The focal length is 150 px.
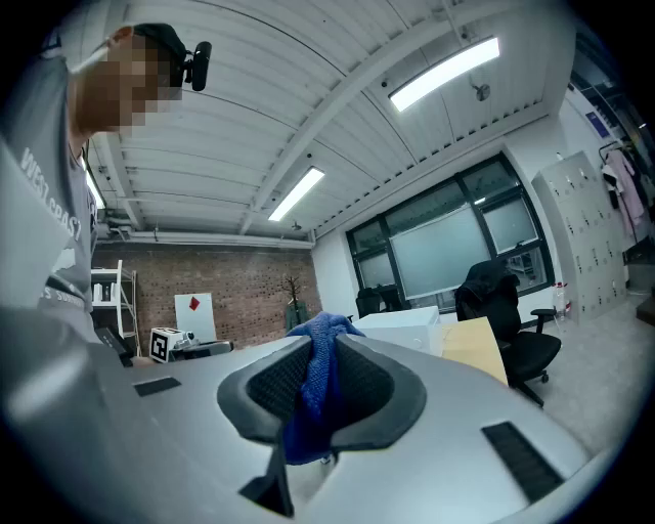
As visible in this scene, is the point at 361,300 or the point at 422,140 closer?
the point at 422,140

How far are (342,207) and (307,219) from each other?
2.788 ft

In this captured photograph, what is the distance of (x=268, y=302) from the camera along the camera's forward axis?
3.232 m

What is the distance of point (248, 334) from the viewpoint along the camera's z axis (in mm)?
2746

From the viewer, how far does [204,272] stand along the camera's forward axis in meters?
2.532

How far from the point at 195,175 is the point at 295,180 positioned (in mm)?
1406

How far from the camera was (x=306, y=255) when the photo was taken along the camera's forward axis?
171.30 inches

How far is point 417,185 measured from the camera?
2.395 meters

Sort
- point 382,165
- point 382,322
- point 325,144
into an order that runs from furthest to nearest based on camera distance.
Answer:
point 382,165
point 325,144
point 382,322

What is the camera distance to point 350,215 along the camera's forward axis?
11.014ft

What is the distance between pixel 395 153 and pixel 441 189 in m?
1.268

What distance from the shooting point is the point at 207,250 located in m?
2.678

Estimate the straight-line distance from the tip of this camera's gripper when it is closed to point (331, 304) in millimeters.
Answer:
3964

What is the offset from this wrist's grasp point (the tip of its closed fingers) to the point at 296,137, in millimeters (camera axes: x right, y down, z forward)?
(-292, -1385, 1317)

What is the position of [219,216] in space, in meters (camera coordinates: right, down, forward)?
(-1.955, -0.812, 2.541)

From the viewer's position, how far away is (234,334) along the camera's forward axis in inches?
101.62

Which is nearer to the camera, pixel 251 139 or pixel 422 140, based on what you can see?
pixel 251 139

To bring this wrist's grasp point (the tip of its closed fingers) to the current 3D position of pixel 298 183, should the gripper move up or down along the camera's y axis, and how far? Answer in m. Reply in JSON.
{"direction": "up", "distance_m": 0.994}

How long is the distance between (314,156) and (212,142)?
125.5 cm

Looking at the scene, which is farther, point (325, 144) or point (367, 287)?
point (367, 287)

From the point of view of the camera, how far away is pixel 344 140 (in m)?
1.672

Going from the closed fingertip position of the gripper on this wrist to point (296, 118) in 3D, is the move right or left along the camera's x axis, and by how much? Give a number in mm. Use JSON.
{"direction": "left", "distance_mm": 278}

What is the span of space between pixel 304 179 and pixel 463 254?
2.799 m

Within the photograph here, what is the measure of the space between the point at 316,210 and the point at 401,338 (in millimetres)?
3049

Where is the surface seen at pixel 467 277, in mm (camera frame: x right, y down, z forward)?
(1215, 155, 1034)

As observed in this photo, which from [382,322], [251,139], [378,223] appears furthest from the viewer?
[378,223]

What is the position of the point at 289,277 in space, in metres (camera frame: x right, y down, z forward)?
(-0.854, 0.449, 3.753)
